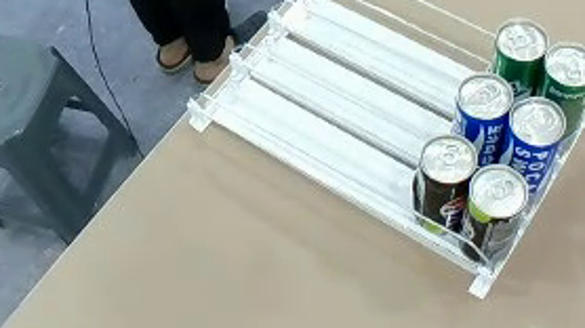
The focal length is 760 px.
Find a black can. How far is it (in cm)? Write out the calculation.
Location: (445, 173)
Edges: (415, 176), (468, 189)
Size in the image = √((468 − 415)² + (189 − 176)²) = 55 px
Actual size ≈ 4.9 cm
Depth = focal length × actual size / size in the image = 760 × 4.9 / 55 = 67.7 cm
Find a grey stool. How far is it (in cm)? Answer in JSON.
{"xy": [1, 106], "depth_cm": 148.6}
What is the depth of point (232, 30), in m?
2.015
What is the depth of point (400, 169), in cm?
79.7
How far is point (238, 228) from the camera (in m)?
0.782
